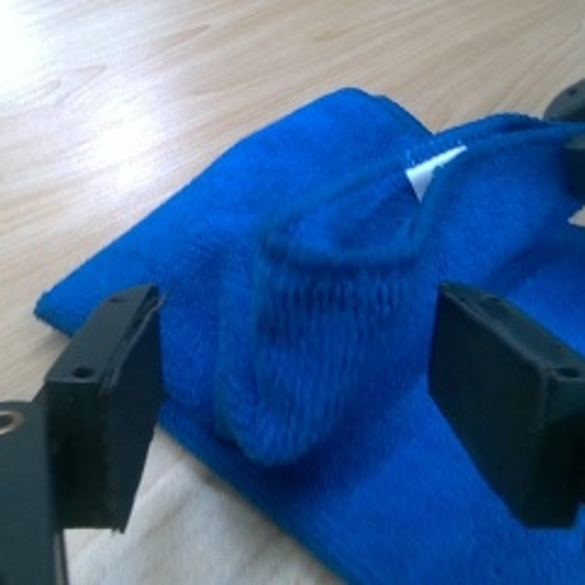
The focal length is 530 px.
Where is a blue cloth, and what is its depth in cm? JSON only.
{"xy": [296, 254], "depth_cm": 9.1}
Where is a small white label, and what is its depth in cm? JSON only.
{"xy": [418, 174], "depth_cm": 13.0}
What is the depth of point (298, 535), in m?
0.11
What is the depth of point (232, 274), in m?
0.13
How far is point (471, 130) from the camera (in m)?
0.14
